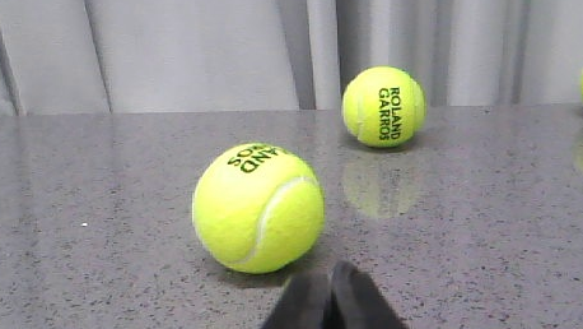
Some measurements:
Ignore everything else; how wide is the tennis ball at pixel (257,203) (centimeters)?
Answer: 6.8 cm
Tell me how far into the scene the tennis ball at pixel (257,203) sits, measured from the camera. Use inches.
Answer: 11.9 in
